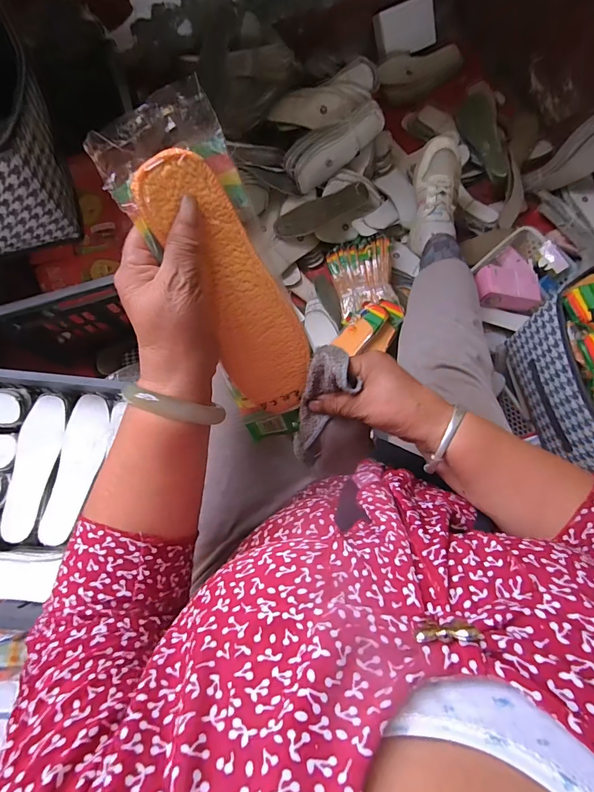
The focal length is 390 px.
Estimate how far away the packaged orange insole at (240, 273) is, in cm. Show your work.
Edges: (125, 114), (294, 432)
Physical size ~ 28.6 cm
Size in the image = sqrt((294 - 125)**2 + (432 - 114)**2) = 360 px
Depth = focal length * physical size / size in the image = 390 * 28.6 / 360 = 31.0 cm
